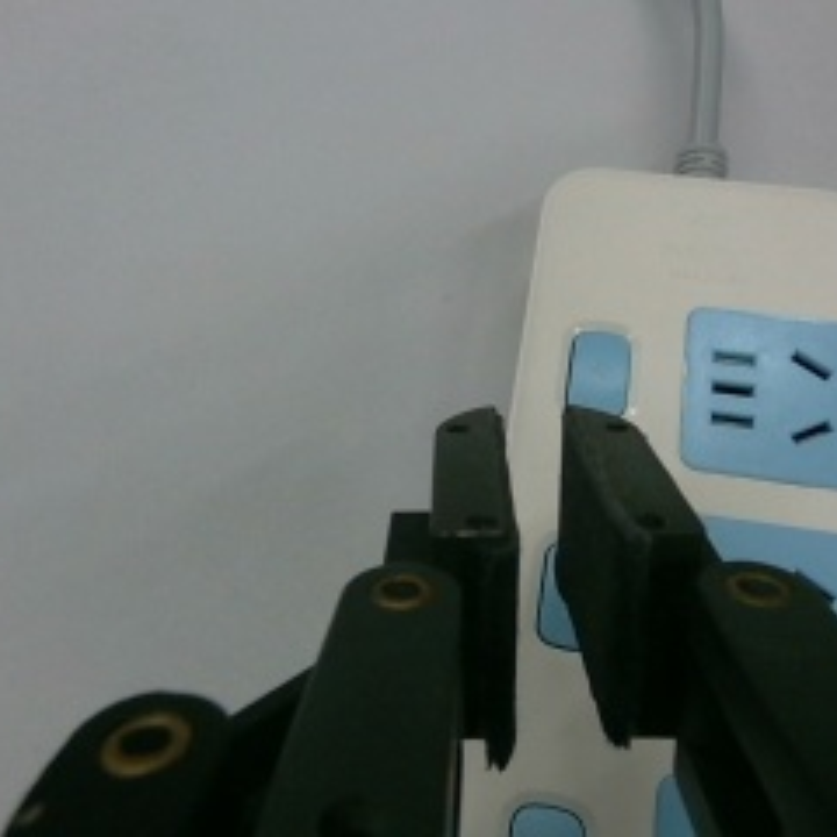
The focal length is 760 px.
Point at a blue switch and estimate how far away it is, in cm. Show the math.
Location: (612, 388)
Edge pixels: (568, 369), (631, 375)
Span in pixels = √((631 − 568)² + (375 − 369)²) = 63 px
Real span ≈ 1.2 cm
Depth = focal length × real span ÷ span in pixels = 760 × 1.2 ÷ 63 = 14.5 cm
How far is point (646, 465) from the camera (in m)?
0.09
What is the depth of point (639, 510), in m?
0.08
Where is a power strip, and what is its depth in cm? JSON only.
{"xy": [702, 329], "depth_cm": 14.6}
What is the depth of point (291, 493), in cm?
16.7
